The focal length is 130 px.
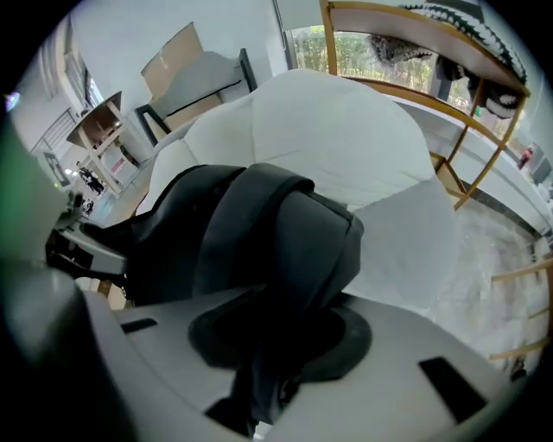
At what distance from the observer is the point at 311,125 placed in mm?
260

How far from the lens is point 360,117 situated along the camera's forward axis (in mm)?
209

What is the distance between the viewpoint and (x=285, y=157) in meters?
0.32

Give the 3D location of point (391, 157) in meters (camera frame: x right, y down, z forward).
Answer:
(0.242, -0.136, 0.211)

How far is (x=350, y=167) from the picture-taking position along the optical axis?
26.5cm

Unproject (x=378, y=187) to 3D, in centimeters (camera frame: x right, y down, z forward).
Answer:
(22.6, -7.5, 25.0)

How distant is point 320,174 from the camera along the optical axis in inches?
12.01

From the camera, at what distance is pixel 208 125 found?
0.30 m

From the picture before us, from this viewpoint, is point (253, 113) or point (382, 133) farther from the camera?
point (253, 113)

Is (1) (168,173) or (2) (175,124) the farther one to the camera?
(2) (175,124)

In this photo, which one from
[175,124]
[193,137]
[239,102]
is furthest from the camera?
[175,124]

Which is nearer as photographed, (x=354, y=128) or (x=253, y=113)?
(x=354, y=128)

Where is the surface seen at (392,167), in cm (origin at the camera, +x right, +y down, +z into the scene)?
(24.6, -11.7, 21.7)

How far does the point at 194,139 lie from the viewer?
32.4cm

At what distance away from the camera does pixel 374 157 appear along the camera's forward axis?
23.0 cm

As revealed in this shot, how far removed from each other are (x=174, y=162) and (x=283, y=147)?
0.35 metres

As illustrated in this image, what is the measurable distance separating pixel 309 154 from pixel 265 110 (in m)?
0.16

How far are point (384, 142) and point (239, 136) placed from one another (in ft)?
1.18

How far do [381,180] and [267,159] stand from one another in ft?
0.96

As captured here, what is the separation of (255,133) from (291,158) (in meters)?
0.13

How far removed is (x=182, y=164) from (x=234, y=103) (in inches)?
9.70

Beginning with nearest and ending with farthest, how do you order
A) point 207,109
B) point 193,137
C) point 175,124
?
point 193,137, point 207,109, point 175,124

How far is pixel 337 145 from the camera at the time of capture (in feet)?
0.84
